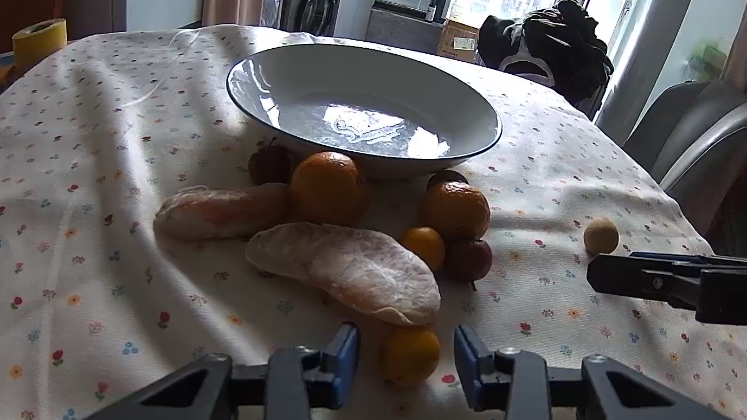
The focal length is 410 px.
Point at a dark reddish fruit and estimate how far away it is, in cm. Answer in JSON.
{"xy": [468, 258], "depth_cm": 20.2}
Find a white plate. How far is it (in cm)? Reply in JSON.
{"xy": [393, 111], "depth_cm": 33.1}
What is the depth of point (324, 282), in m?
0.167
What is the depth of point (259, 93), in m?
0.276
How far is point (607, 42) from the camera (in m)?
1.350
